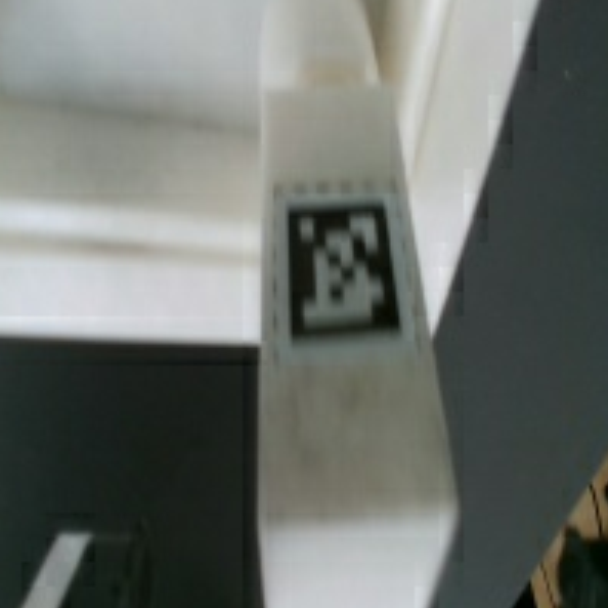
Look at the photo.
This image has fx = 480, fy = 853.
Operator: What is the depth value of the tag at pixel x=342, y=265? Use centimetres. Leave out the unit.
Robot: 9.5
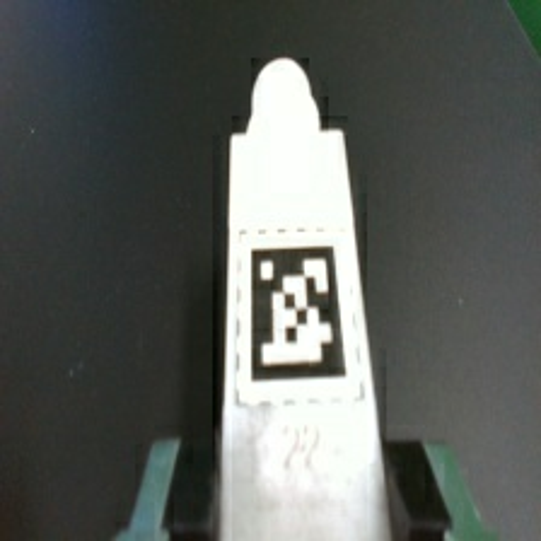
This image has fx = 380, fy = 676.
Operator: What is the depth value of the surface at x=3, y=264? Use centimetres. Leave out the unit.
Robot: 12.5
